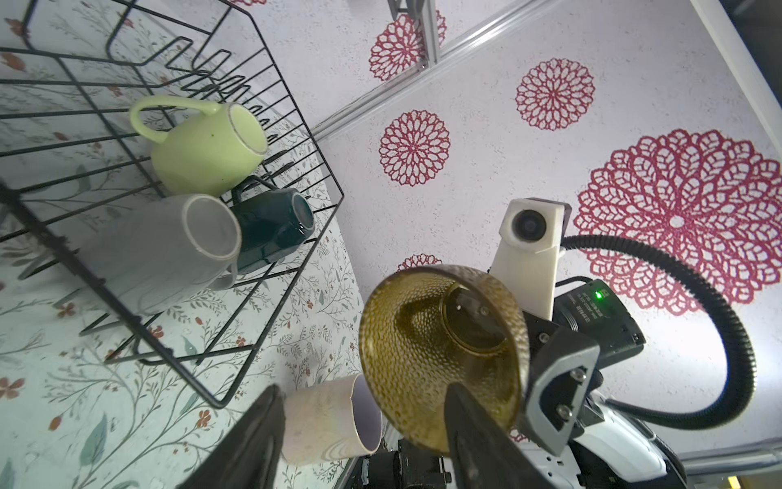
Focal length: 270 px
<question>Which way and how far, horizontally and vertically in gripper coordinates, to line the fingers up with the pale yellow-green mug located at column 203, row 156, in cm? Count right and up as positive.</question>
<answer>-16.8, 3.5</answer>
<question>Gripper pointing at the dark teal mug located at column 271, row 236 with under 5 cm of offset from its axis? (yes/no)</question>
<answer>No.</answer>
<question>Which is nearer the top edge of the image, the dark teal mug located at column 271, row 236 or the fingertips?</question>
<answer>The dark teal mug located at column 271, row 236.</answer>
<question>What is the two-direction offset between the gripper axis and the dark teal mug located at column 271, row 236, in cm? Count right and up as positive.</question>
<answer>-10.6, -4.7</answer>
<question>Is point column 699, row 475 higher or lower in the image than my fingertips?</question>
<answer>Lower.</answer>
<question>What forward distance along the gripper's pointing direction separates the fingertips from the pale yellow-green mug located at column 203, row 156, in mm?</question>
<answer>235</answer>
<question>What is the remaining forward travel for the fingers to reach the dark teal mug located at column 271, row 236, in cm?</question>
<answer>22.1</answer>
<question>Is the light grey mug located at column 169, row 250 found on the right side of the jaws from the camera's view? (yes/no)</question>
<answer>No.</answer>
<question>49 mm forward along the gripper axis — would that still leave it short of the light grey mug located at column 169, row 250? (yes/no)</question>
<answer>Yes.</answer>
